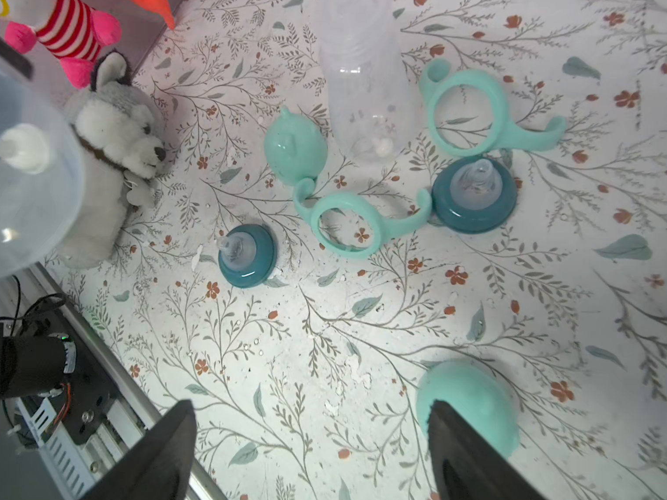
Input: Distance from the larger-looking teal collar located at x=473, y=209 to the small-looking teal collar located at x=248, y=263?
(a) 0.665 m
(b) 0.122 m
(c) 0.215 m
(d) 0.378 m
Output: (c) 0.215 m
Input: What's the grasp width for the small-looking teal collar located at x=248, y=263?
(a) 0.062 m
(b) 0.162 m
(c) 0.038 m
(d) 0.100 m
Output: (a) 0.062 m
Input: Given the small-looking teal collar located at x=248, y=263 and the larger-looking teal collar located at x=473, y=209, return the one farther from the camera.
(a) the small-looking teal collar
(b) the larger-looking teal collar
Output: (a) the small-looking teal collar
